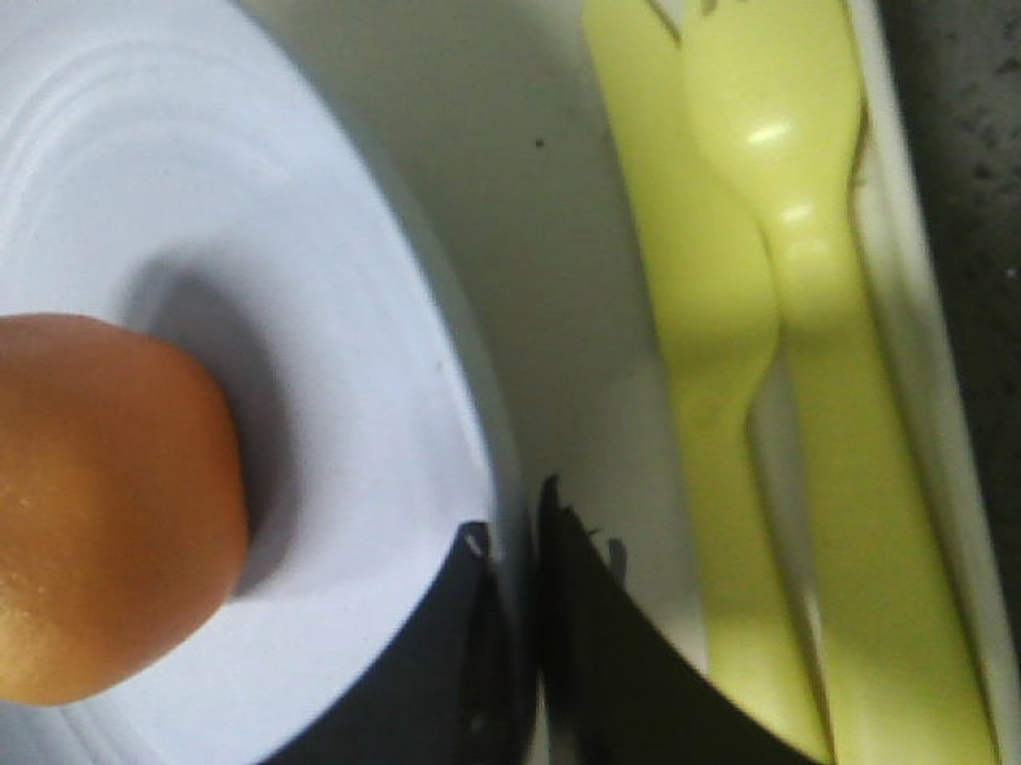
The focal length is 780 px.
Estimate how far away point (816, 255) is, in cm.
11.9
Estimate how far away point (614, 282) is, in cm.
14.6
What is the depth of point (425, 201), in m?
0.175
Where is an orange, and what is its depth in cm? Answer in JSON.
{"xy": [125, 525], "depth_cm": 13.2}
